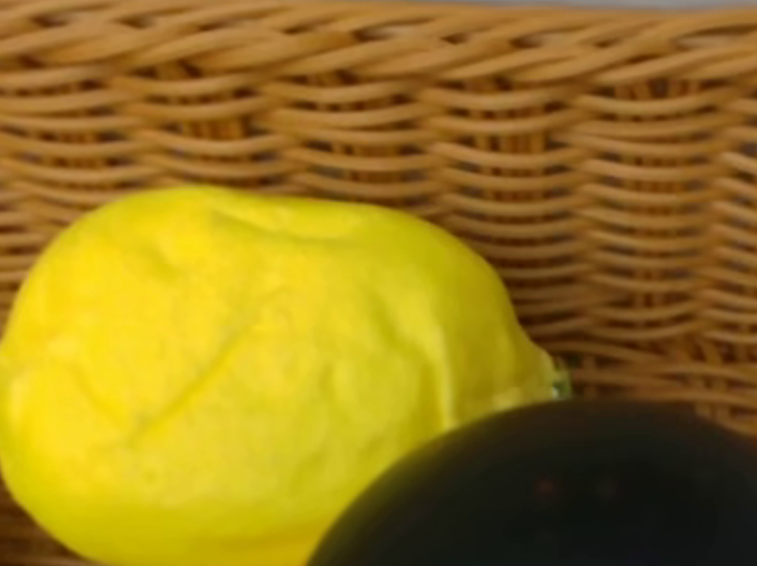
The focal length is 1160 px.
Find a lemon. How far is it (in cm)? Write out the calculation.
Location: (216, 359)
Edge pixels: (30, 512), (431, 226)
Apparent size = √((431 − 30)² + (512 − 226)²) = 493 px
Actual size ≈ 7.1 cm
Depth = focal length × actual size ÷ apparent size = 1160 × 7.1 ÷ 493 = 16.7 cm
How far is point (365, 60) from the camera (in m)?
0.172
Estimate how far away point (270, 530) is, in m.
0.159
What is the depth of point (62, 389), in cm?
16.1
